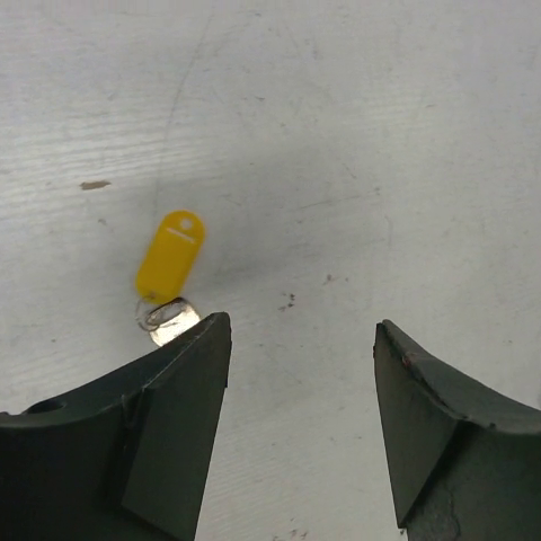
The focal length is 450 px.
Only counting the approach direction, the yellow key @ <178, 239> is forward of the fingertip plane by 7.0 cm.
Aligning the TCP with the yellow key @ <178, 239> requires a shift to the left.
